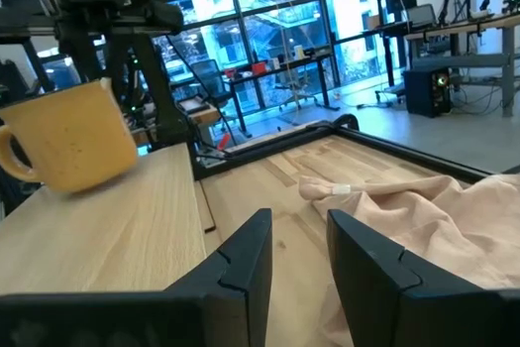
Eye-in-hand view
Measured against the claw, the mug lies left.
Looking down the gripper's axis, the fingertips are behind the mug by 20.0 cm.
